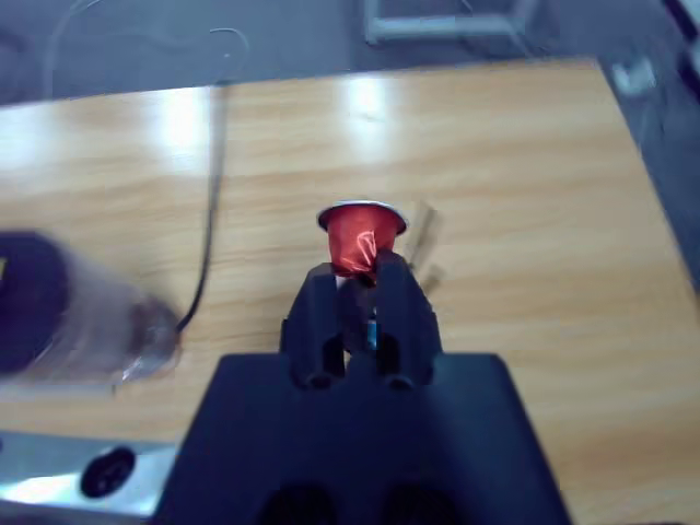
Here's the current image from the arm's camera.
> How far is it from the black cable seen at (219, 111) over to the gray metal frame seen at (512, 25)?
Approx. 172.2 cm
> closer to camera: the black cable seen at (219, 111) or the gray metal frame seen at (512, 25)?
The black cable
